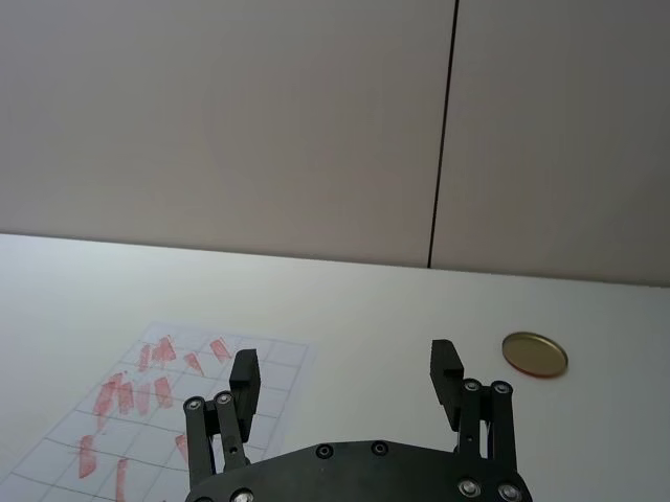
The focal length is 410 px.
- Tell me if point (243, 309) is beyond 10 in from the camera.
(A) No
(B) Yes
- (B) Yes
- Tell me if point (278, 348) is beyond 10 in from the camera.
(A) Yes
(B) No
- (A) Yes
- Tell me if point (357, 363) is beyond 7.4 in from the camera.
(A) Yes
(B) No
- (A) Yes
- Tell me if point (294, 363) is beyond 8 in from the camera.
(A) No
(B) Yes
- (B) Yes
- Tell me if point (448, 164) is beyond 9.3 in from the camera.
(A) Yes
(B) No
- (A) Yes
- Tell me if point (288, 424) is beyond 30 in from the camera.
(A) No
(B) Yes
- (A) No
